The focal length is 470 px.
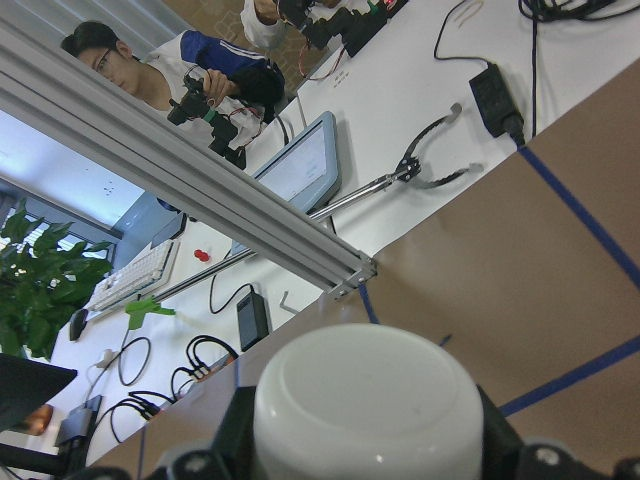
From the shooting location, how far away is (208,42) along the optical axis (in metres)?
1.436

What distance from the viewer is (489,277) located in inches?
18.32

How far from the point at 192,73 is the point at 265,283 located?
0.872m

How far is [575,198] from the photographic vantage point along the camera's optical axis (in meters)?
0.439

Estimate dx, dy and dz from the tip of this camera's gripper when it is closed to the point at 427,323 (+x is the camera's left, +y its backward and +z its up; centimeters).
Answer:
(-9.9, -33.0, -3.0)

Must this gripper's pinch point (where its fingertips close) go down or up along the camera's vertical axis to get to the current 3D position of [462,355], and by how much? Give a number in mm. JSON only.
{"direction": "down", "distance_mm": 53}

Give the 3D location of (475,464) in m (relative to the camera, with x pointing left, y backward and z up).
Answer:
(-0.037, -0.110, -0.053)

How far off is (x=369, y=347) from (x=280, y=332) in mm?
533

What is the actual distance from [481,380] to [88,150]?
0.401 metres

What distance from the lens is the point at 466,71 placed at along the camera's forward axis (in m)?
0.746

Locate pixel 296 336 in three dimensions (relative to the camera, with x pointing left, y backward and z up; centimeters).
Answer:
(3.4, -62.4, -12.9)

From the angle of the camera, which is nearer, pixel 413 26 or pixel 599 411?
pixel 599 411

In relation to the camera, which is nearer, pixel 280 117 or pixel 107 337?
pixel 280 117

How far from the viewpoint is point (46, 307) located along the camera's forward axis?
2649 mm

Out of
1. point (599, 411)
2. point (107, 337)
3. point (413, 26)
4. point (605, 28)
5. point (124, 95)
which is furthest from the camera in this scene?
point (107, 337)

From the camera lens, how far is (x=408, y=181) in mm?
717

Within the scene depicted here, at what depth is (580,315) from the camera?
1.278 feet

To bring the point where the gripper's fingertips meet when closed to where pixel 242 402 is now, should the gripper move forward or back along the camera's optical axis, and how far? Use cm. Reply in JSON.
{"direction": "back", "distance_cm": 2.0}

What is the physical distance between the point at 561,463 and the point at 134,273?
132.1cm

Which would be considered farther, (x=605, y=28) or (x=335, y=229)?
(x=335, y=229)

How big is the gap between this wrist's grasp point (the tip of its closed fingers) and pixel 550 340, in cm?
30.1

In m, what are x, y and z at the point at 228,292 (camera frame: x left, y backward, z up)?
(0.191, -0.948, -0.107)

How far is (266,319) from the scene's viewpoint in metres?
0.808

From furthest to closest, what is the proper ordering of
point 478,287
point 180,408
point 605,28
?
point 180,408
point 605,28
point 478,287

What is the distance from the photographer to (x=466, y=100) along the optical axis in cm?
71.5

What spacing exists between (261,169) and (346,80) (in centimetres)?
26.7
